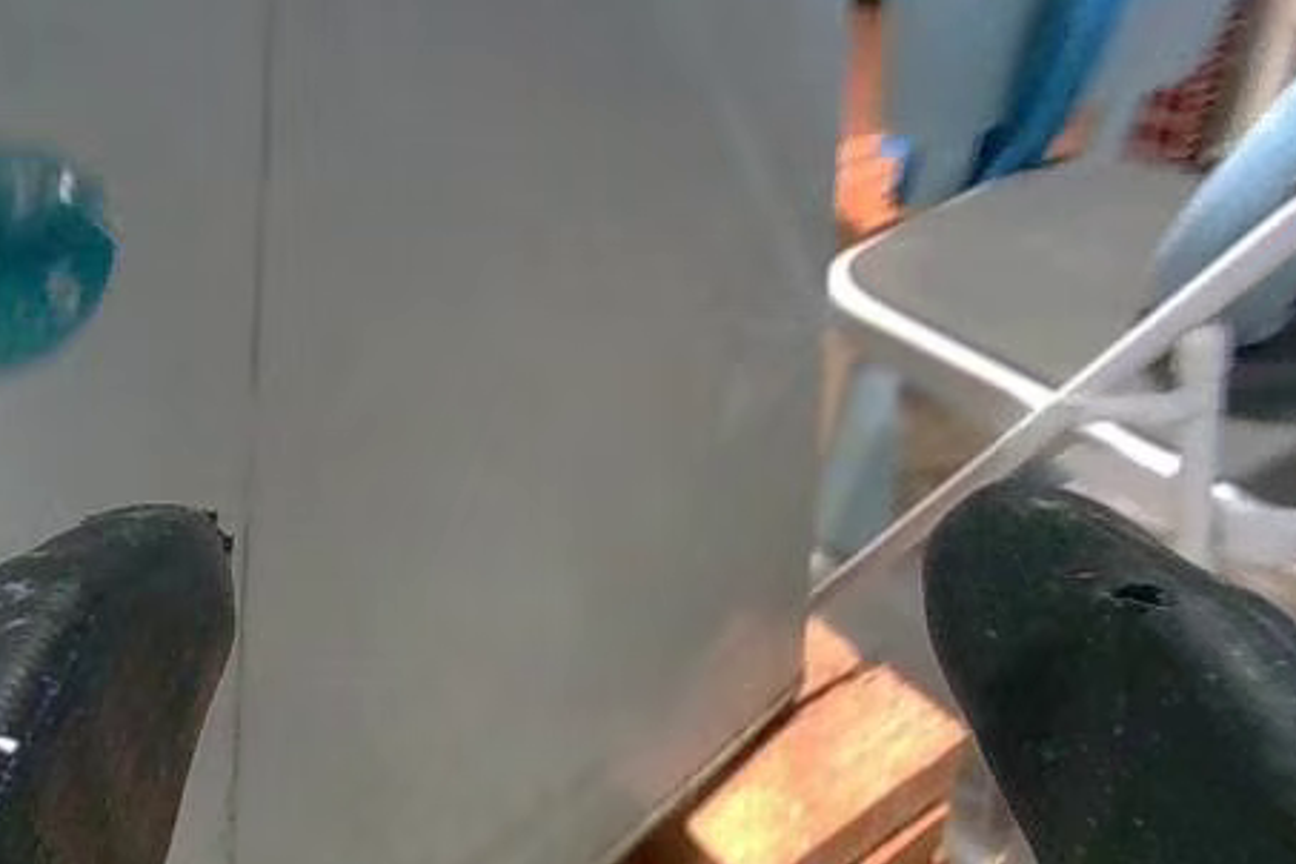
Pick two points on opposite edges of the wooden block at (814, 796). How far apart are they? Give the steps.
Real span ≈ 9.4 cm
Edges: (771, 738), (858, 855)
Span in the image = sqrt((858 - 771)^2 + (855 - 738)^2) = 146 px
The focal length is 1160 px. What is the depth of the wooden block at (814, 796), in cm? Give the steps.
Depth = focal length * real span / span in the image = 1160 * 9.4 / 146 = 74.7 cm
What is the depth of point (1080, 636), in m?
0.080
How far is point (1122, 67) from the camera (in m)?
0.948
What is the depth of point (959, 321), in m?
0.801
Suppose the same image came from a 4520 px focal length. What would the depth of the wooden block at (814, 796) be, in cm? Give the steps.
Depth = focal length * real span / span in the image = 4520 * 9.4 / 146 = 291.0 cm
